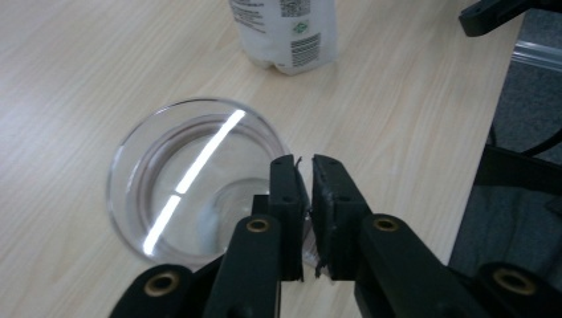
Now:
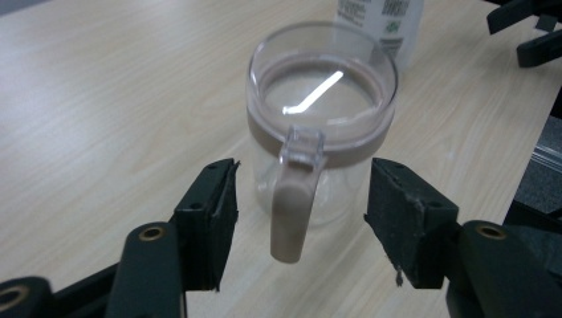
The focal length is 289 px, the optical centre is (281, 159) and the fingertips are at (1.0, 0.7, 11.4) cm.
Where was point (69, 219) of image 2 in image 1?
out of view
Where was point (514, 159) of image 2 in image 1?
[465, 158]
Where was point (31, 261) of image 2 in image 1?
out of view
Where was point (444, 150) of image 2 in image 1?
[387, 165]
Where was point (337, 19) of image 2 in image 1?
[236, 24]
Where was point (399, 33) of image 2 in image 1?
[312, 30]
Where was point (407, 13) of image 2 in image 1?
[313, 9]
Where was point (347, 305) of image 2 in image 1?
out of view
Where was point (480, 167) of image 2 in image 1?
[427, 176]
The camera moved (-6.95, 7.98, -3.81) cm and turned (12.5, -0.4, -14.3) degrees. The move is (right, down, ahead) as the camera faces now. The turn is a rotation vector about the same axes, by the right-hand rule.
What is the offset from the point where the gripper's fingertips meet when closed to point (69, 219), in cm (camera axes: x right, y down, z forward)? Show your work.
In image 1: out of view, so can't triangulate
Estimated depth ≈ 20.7 cm
Right of the camera ≈ -15.4 cm
Down from the camera ≈ 4.4 cm
Offset = (right, down, depth) − fingertips = (-15.4, 4.4, 20.7) − (1.0, 0.7, 11.4) = (-16.4, 3.7, 9.3) cm
Is that point where the fingertips would close? no
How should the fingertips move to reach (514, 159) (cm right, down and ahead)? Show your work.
In image 1: (465, 158)
Lens distortion: small
Without the rotation = (465, 158) rotated by (-12.5, 0.4, 14.3) degrees = (462, 270)
Parallax in y = 270 − 159 = 111 px
Pixels from centre = 270 − 159 = 111 px
Depth = (focal length × move down − pixels from centre × move ahead) ÷ parallax = (289 × 7.98 − 111 × (-3.81)) ÷ 111 = (2306.22 − (-422.91)) ÷ 111 = 2729.13 ÷ 111 = 24.6 cm
Right of the camera ≈ 20.2 cm
Down from the camera ≈ 0.0 cm
Offset = (right, down, depth) − fingertips = (20.2, 0.0, 24.6) − (1.0, 0.7, 11.4) = (19.2, -0.7, 13.2) cm
Is that point where the fingertips would close? no
